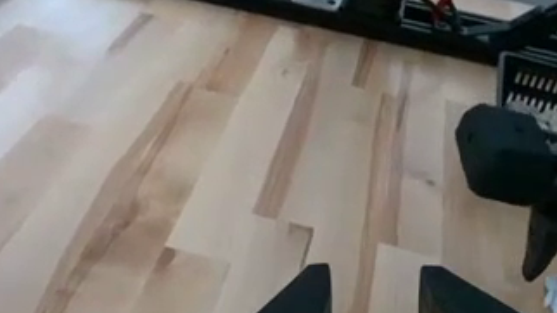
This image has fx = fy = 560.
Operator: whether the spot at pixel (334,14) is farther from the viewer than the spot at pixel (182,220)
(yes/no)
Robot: Yes
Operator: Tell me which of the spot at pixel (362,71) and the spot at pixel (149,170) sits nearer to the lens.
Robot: The spot at pixel (149,170)
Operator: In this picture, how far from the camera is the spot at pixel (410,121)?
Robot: 47.8 cm
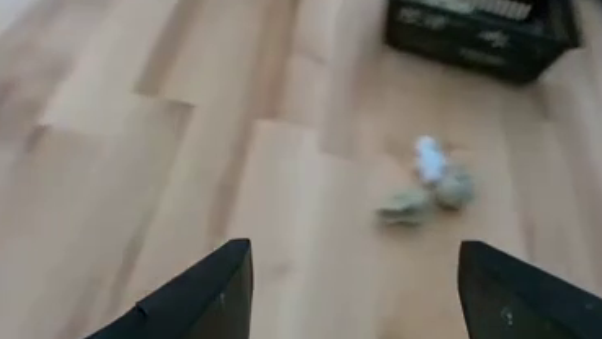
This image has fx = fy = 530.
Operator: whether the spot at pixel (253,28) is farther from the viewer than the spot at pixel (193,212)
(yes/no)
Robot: Yes
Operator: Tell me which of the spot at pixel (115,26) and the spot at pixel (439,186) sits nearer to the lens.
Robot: The spot at pixel (439,186)
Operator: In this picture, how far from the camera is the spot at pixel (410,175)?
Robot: 34.6 cm
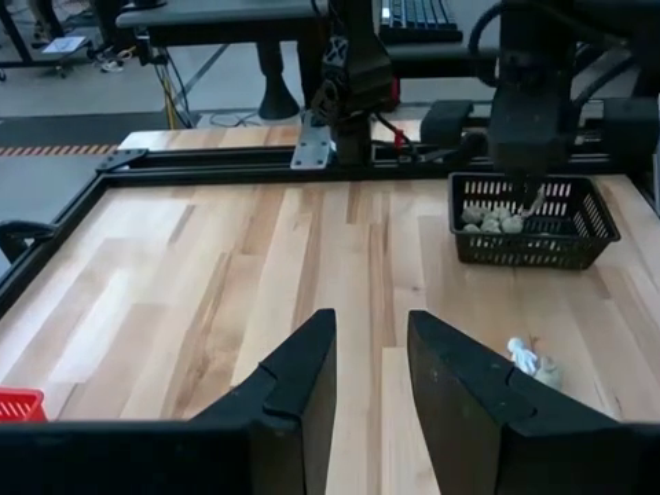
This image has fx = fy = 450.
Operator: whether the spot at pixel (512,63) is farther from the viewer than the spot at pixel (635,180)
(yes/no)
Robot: No
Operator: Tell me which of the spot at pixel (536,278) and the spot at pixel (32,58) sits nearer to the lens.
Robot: The spot at pixel (536,278)
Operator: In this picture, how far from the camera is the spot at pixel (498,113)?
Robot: 34.2 cm
